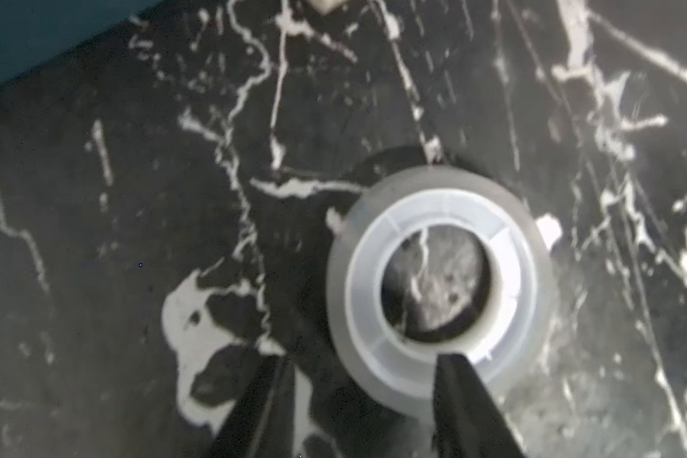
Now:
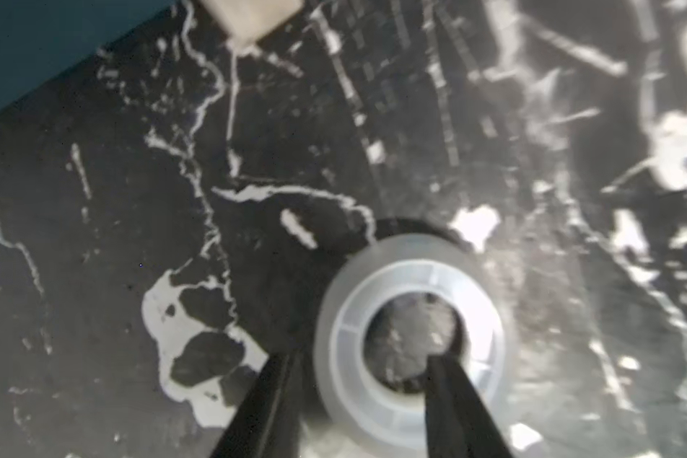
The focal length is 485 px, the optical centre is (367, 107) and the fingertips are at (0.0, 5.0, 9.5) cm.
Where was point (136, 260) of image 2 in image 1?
[159, 258]
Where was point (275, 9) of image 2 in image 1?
out of view
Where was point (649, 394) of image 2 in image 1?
out of view
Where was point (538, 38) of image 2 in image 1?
[609, 38]
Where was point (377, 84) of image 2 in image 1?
[439, 76]
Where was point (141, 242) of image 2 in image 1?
[166, 237]
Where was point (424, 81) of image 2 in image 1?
[489, 76]
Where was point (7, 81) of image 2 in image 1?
[31, 37]
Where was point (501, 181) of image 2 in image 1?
[566, 190]
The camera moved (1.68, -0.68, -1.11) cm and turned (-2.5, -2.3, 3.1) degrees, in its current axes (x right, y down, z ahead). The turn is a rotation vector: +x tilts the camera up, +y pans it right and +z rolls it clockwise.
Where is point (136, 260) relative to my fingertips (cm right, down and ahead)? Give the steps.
Same point in image 1: (159, 258)
Lens distortion: small
With the camera's turn undone = (159, 258) rotated by (2.5, 2.3, -3.1) degrees = (192, 243)
Parallax in x = 192 - 136 = 56 px
Pixels from centre = 192 - 367 = -175 px
Depth = (focal length * move right - pixels from centre * move ahead) / parallax = (485 * 1.68 - (-175) * (-1.11)) / 56 = (814.8 - 194.25) / 56 = 620.55 / 56 = 11.1 cm
Right of the camera: about -5.3 cm
Down from the camera: about 3.3 cm
From the fingertips = (right, down, depth) - fingertips = (-5.3, 3.3, 11.1) - (0.0, 5.0, 9.5) = (-5.3, -1.7, 1.6) cm
Would the fingertips close on that exact spot? no
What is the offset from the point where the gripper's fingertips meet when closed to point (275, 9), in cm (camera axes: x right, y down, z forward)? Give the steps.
Same point in image 1: out of view, so can't triangulate
Depth by eye: about 7.8 cm
Right of the camera = (x - centre x) * depth / focal length = (275 - 367) * 7.8 / 485 = -1.5 cm
Down from the camera = (y - centre y) * depth / focal length = (9 - 107) * 7.8 / 485 = -1.6 cm
From the fingertips = (right, down, depth) - fingertips = (-1.5, -1.6, 7.8) - (0.0, 5.0, 9.5) = (-1.5, -6.6, -1.7) cm
Would the fingertips close on that exact spot? no
